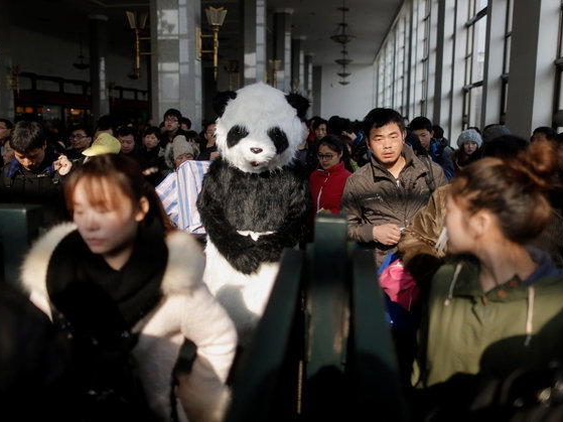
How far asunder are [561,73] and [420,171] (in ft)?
19.2

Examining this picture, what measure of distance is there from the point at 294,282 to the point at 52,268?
849 mm

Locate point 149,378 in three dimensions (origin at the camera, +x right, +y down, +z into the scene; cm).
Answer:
(-42, 53, 156)

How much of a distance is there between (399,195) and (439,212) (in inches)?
22.7

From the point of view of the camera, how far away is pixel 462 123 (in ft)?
41.3

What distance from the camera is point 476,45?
11521 millimetres

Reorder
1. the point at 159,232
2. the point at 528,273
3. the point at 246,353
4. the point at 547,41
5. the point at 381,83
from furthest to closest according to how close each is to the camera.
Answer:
the point at 381,83 → the point at 547,41 → the point at 159,232 → the point at 528,273 → the point at 246,353

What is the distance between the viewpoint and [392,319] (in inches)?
83.2

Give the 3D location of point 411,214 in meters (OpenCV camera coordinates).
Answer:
(0.70, 0.02, 2.59)

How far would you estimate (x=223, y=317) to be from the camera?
5.30ft

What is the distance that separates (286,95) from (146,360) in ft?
6.16

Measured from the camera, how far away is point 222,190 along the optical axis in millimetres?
2623

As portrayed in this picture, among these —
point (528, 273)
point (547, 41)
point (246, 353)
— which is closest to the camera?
point (246, 353)

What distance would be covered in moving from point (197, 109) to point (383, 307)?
8261 millimetres

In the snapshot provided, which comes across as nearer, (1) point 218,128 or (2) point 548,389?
(2) point 548,389

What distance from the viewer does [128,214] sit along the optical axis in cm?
149

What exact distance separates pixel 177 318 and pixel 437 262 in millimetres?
1035

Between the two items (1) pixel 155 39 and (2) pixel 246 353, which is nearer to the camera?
(2) pixel 246 353

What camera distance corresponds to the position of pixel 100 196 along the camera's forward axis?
1.44 meters

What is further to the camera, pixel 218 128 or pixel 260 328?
pixel 218 128

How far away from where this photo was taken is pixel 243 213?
2.56 m

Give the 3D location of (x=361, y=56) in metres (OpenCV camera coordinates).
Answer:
(5.40, -10.46, 32.91)

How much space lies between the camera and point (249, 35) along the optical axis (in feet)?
44.6
